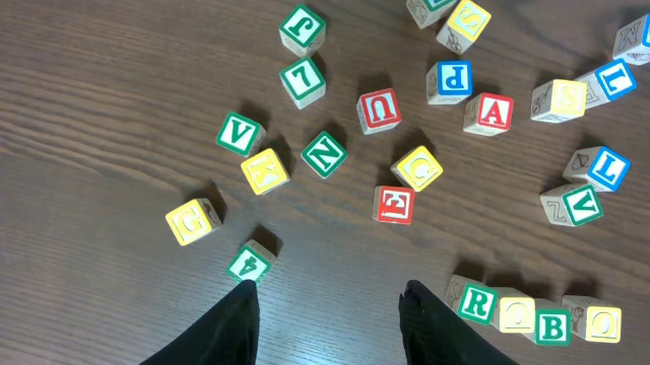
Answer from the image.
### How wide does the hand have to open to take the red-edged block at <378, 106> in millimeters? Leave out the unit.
34

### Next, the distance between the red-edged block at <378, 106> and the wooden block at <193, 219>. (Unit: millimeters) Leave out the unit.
182

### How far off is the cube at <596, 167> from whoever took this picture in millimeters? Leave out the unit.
283

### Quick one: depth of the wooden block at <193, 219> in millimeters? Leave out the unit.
274

